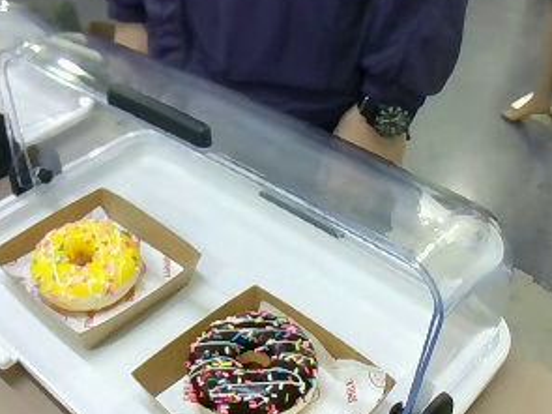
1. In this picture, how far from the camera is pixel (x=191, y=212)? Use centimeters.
65.2cm.
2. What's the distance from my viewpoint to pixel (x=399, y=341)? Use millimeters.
529mm.
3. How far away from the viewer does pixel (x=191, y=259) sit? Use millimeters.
568mm.
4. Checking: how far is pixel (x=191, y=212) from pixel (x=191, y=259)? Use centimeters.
9.3cm.
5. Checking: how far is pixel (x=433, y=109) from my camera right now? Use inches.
103.8in.
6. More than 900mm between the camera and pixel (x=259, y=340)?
No.
